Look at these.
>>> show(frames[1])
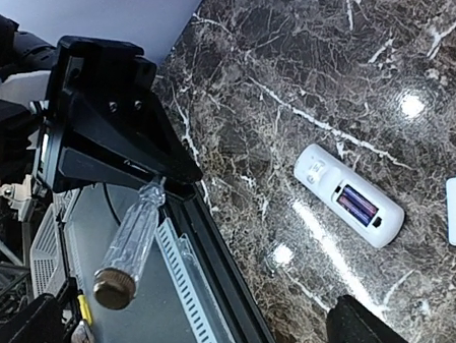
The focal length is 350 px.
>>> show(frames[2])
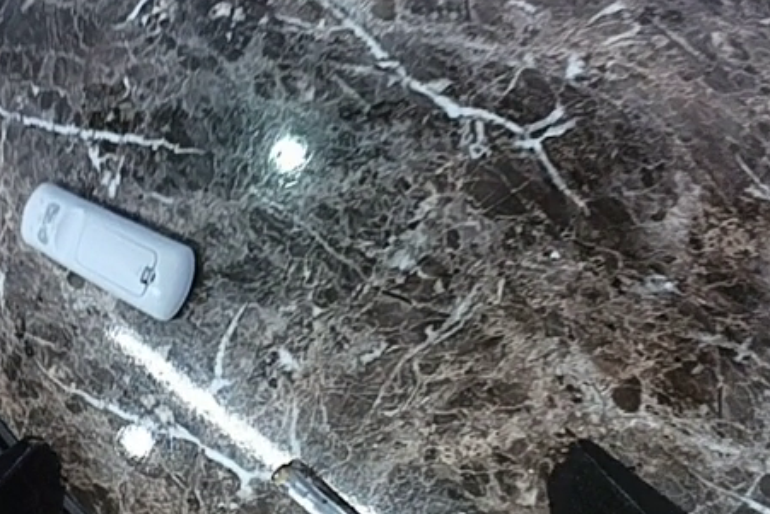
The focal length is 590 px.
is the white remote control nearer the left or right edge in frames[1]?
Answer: right
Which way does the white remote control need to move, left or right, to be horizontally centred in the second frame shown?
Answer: right
